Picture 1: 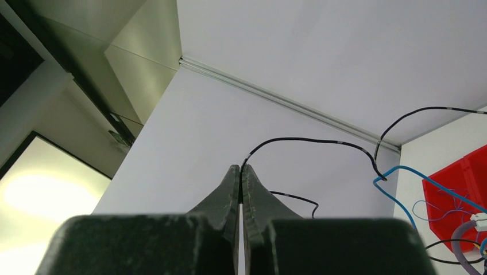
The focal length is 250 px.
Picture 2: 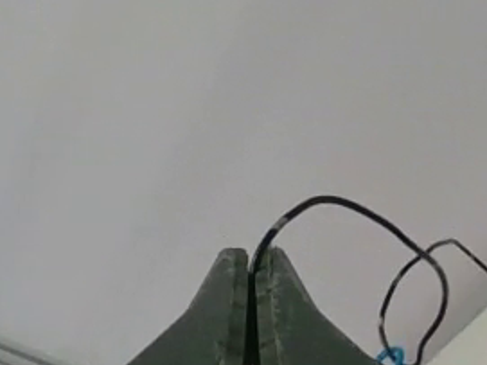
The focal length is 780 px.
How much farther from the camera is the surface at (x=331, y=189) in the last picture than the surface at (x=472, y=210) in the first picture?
29.6 cm
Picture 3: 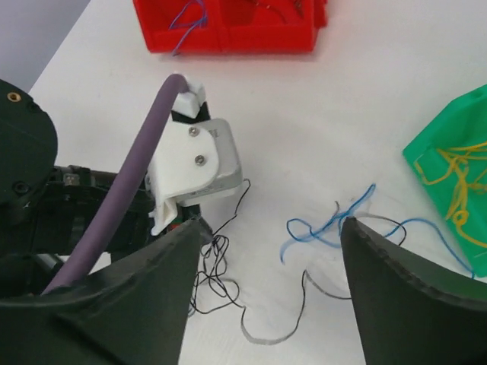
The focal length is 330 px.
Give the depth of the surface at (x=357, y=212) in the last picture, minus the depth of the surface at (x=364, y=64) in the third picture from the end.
-41.2 cm
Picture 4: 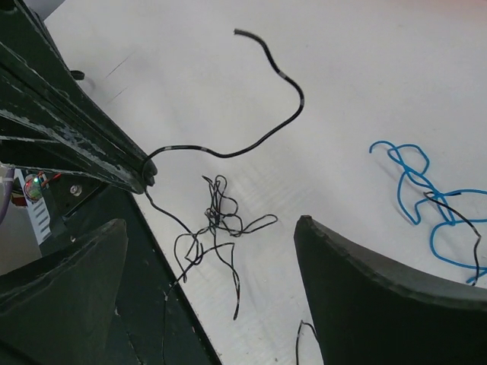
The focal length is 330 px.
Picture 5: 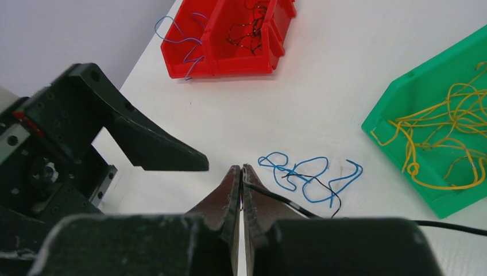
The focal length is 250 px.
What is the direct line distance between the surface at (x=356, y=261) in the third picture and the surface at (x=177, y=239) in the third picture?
6.5 cm
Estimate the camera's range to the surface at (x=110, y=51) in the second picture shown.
80.5 cm
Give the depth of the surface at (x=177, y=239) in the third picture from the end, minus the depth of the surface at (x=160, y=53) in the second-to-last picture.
-28.6 cm
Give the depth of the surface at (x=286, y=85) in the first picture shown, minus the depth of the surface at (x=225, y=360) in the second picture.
86.1 cm
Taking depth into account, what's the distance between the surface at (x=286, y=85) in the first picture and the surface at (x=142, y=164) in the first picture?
60.6 cm
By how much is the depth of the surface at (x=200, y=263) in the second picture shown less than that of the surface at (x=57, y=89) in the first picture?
87.5 cm
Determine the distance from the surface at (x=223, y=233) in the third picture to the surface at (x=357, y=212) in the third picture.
14.7 cm
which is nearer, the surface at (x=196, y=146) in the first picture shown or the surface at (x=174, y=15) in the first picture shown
The surface at (x=196, y=146) in the first picture shown
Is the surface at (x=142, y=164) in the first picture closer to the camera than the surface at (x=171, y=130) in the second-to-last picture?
No
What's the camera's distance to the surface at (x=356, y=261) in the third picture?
11.7 cm
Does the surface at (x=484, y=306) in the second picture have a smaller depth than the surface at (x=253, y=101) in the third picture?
No
